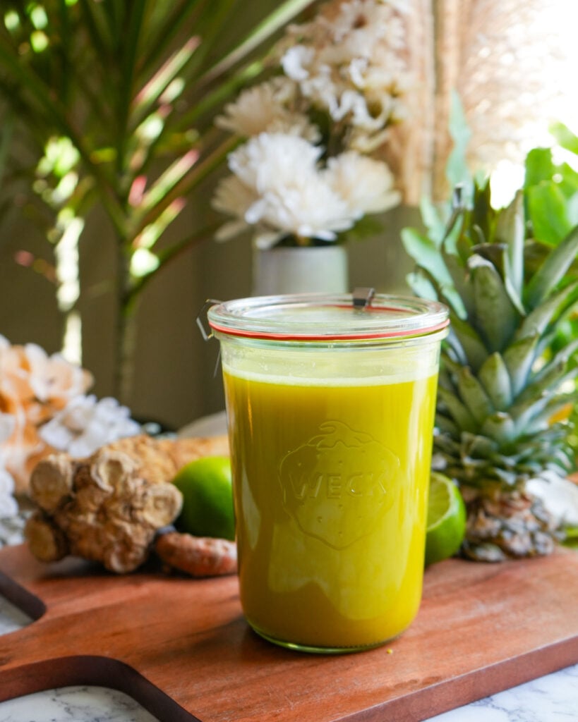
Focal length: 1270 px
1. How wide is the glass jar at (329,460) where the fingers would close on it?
88 mm
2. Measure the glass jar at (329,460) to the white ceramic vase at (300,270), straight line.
328 mm
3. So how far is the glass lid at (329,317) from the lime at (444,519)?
126 mm
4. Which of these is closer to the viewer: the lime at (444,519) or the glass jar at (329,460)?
the glass jar
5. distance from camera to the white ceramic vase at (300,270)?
863 mm
